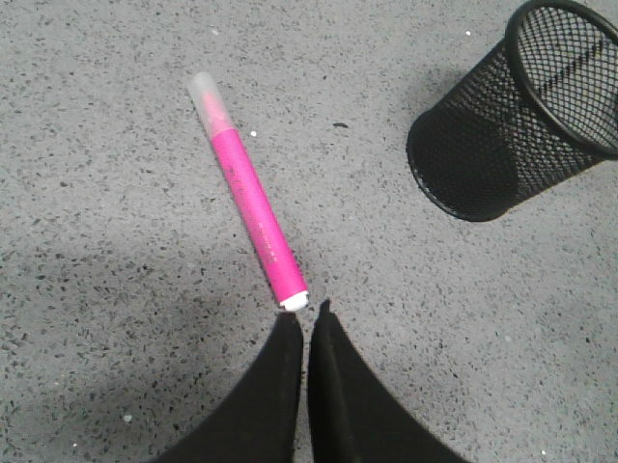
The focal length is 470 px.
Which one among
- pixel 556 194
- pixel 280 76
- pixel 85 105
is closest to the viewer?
pixel 85 105

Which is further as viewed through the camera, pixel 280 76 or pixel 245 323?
pixel 280 76

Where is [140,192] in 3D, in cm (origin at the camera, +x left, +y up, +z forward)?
(8.3, 1.0, 23.4)

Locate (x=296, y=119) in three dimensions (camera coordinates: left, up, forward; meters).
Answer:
(0.007, 0.055, 0.279)

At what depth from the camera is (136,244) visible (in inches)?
8.83

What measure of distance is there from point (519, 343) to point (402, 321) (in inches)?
2.95

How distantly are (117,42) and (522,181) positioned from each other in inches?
8.87

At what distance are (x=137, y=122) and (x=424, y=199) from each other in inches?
6.60

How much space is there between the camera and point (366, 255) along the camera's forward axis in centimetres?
26.3

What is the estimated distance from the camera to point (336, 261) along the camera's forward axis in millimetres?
256

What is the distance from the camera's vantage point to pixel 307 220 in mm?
259

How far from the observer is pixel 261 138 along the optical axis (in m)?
0.27

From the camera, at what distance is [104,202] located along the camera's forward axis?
0.23 m

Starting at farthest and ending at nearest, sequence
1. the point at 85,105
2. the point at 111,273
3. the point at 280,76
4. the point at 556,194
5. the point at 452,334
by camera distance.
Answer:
the point at 556,194 > the point at 280,76 > the point at 452,334 > the point at 85,105 > the point at 111,273

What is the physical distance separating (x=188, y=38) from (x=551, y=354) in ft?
0.91

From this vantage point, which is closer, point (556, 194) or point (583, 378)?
point (583, 378)

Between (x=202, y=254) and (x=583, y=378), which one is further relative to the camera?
(x=583, y=378)

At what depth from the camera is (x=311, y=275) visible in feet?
0.81

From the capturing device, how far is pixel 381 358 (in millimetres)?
244

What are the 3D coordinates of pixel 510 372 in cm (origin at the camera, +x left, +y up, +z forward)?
(-11.1, -8.9, 26.7)

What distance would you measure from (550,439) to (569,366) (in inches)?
1.75

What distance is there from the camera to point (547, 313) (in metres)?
0.29

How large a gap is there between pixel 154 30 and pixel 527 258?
0.26m
